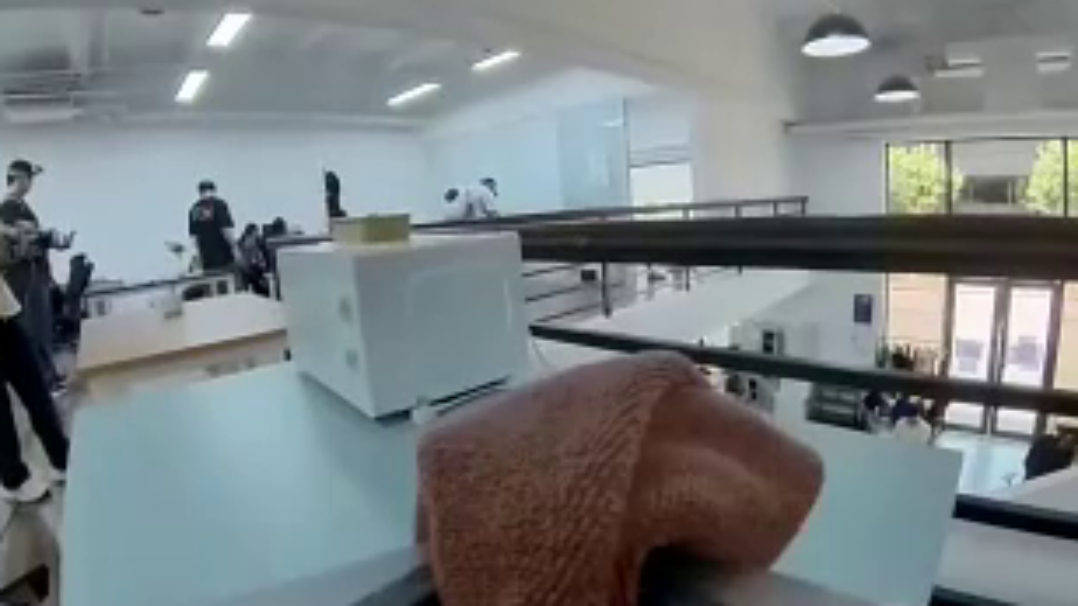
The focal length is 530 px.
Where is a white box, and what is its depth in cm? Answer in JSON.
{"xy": [407, 324], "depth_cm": 76.8}
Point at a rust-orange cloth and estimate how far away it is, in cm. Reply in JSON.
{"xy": [547, 492], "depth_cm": 8.4}
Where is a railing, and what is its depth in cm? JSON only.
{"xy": [943, 243], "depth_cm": 58.8}
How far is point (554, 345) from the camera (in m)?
1.133
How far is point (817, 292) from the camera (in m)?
6.109
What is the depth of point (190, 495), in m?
0.556
